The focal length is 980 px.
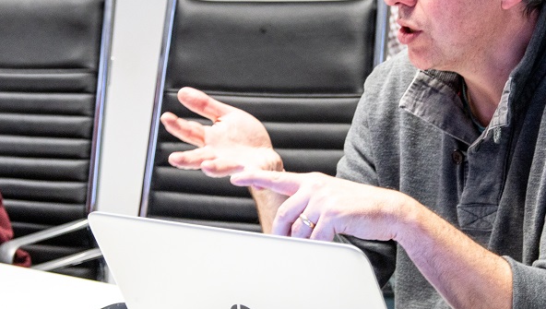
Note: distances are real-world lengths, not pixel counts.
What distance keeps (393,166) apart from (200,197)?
0.65 m

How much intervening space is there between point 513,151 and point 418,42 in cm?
20

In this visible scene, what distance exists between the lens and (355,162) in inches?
61.6

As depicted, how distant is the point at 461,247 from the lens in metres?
1.13

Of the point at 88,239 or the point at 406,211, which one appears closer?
the point at 406,211

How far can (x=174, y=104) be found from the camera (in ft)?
6.78

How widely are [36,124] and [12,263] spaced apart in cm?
41

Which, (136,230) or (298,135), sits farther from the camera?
(298,135)

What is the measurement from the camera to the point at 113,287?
151 centimetres

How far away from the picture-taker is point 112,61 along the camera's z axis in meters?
3.68

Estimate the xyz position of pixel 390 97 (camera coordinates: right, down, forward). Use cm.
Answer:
(18, -9, 153)

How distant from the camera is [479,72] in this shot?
54.7 inches

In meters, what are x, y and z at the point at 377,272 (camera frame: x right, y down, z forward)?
(0.16, 0.18, 1.51)

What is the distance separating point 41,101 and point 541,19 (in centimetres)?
132

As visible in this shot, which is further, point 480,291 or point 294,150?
point 294,150

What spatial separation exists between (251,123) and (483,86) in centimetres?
34

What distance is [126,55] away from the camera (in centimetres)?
369

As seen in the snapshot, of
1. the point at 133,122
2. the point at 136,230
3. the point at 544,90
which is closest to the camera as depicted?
the point at 136,230

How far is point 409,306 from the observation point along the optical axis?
150 centimetres

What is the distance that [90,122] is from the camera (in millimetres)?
2236

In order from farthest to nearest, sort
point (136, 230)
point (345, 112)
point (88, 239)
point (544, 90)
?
point (88, 239) → point (345, 112) → point (544, 90) → point (136, 230)

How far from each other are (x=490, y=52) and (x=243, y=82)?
731 mm

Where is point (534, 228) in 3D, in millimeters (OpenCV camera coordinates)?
(339, 95, 1274)
